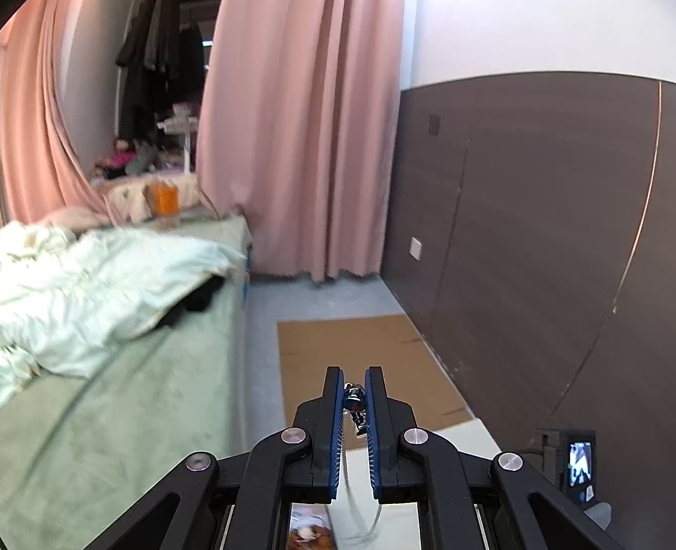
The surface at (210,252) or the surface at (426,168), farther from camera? the surface at (426,168)
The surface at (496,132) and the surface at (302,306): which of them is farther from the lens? the surface at (302,306)
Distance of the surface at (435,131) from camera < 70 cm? no
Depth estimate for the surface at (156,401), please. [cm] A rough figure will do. 48 cm
